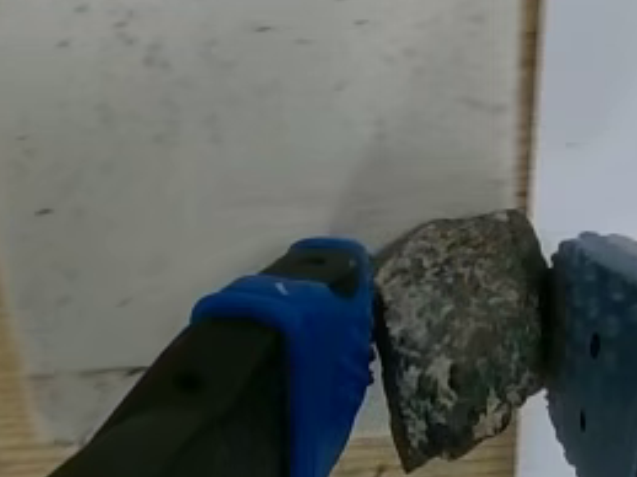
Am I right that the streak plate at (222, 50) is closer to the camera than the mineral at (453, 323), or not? Yep.
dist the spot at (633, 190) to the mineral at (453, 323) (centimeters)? Estimated: 2.9 cm.
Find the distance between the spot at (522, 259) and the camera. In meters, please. I'd say 0.130 m.
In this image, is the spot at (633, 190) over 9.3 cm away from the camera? Yep.
